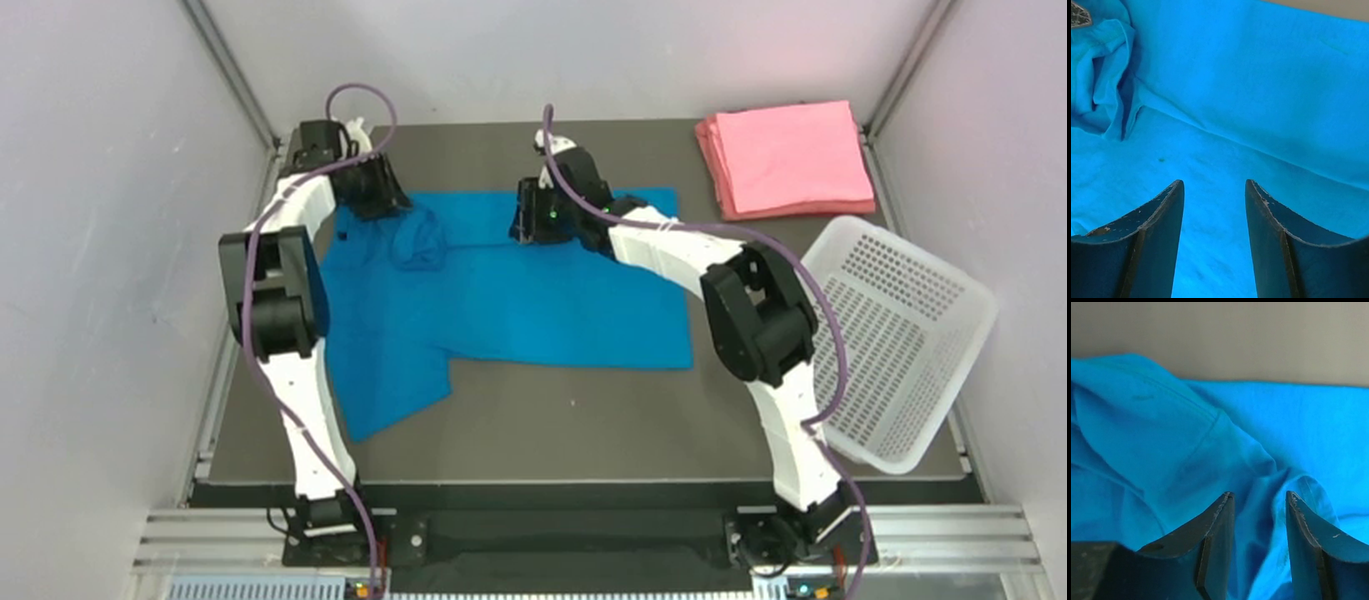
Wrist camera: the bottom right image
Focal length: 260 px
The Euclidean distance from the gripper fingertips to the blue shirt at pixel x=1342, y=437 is 10 cm.
